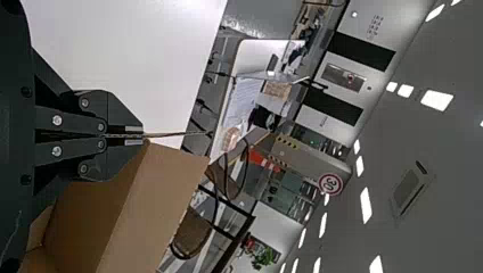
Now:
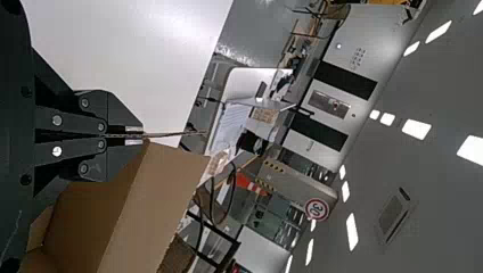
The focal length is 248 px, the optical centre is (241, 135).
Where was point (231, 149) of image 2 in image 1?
[243, 125]
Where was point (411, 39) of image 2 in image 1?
[435, 2]
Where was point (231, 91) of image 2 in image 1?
[241, 65]
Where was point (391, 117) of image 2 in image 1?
[409, 89]
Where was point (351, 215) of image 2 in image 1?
[365, 189]
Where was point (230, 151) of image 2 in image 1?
[242, 127]
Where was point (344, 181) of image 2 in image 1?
[358, 156]
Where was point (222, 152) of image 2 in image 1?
[234, 128]
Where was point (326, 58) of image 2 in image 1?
[340, 28]
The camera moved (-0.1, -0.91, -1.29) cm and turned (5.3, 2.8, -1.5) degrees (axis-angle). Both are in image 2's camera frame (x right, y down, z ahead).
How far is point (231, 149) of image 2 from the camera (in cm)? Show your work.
Match in image 1: (243, 125)
Lens distortion: small
Without the rotation = (243, 125) rotated by (-5.3, -2.8, 1.5) degrees = (231, 148)
Parallax in y = 148 - 149 = -1 px, too small to triangulate
Depth ≈ 136.7 cm
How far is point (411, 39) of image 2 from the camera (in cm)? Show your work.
Match in image 1: (435, 2)
Lens distortion: small
Without the rotation = (435, 2) rotated by (-5.3, -2.8, 1.5) degrees = (412, 39)
Parallax in x = 412 - 411 = 1 px, too small to triangulate
Depth ≈ 817.4 cm
